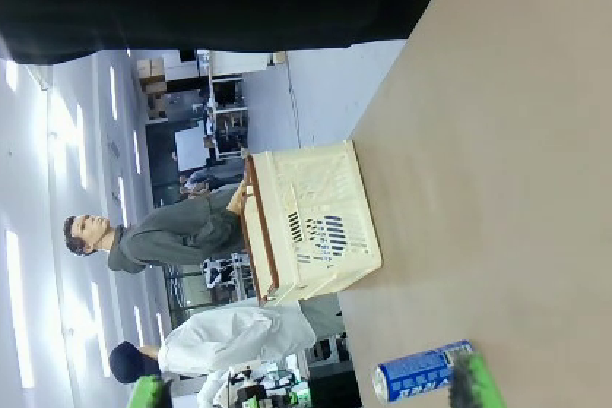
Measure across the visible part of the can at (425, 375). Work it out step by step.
True size ≈ 5.1 cm
Opposite edges: (419, 353), (430, 391)
Size in pixels = √((430 − 419)² + (391 − 353)²) = 40 px
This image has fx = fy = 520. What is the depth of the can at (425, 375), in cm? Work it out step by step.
Distance = focal length × true size / size in pixels = 520 × 5.1 / 40 = 66.3 cm
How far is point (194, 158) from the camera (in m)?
4.971
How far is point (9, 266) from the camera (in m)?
3.156
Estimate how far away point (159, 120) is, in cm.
492.7
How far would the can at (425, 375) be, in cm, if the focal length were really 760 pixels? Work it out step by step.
Distance = focal length × true size / size in pixels = 760 × 5.1 / 40 = 96.9 cm
